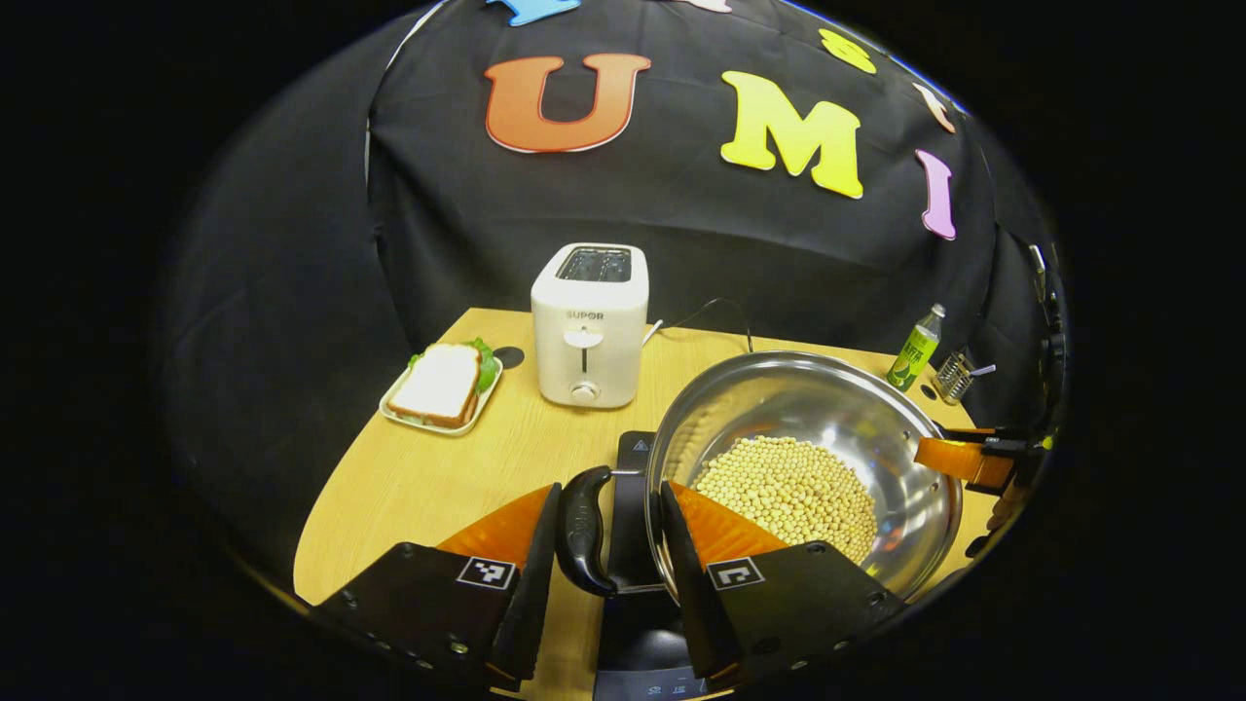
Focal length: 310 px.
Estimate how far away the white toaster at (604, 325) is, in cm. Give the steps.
Actual size: about 10.7 cm
Edge pixels: (534, 322), (644, 327)
Size in pixels = sqrt((644 - 534)^2 + (327 - 322)^2) = 110 px
Depth = focal length * actual size / size in pixels = 310 * 10.7 / 110 = 30.2 cm
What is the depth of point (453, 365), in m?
0.338
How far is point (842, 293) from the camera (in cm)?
55.9
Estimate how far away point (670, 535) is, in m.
0.100
